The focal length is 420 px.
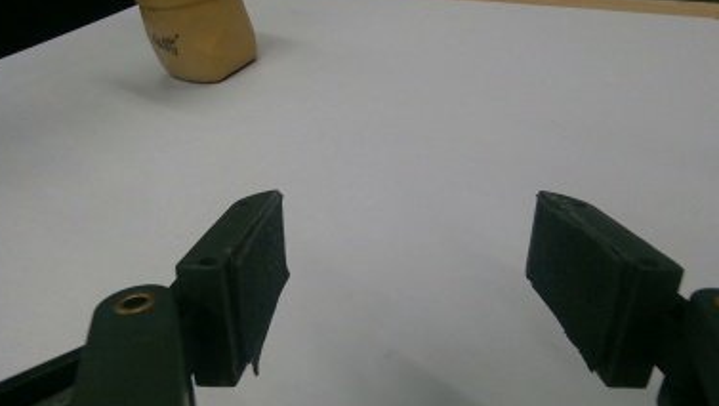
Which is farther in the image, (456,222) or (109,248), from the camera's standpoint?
(109,248)

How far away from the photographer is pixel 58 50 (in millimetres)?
448

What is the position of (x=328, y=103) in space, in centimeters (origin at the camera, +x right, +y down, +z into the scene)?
(-2.0, -6.5, 27.6)

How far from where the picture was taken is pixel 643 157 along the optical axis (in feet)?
0.625

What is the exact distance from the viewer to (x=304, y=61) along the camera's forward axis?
0.334m

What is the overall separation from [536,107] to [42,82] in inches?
16.54

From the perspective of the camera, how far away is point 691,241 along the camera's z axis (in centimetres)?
15.3

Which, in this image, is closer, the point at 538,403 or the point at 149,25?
the point at 538,403

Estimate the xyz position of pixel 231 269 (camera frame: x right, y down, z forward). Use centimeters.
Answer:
(-2.2, 1.2, 7.2)

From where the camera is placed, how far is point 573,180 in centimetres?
18.7

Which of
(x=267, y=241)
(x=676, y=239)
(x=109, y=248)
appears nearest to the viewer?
(x=267, y=241)

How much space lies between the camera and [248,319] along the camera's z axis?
0.256 feet

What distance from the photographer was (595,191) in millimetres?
180

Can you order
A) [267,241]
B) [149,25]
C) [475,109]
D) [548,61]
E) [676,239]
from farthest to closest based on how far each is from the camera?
1. [149,25]
2. [548,61]
3. [475,109]
4. [676,239]
5. [267,241]

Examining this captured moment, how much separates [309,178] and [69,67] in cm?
33.1

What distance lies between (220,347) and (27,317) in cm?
16.2

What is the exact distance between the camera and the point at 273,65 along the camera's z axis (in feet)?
1.104

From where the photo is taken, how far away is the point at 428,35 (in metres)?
0.335

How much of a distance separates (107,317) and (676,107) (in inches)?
10.39

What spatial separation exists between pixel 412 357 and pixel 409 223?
0.207 ft

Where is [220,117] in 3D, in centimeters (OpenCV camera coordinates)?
(-9.4, -5.8, 28.6)

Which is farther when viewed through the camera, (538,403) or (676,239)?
(676,239)
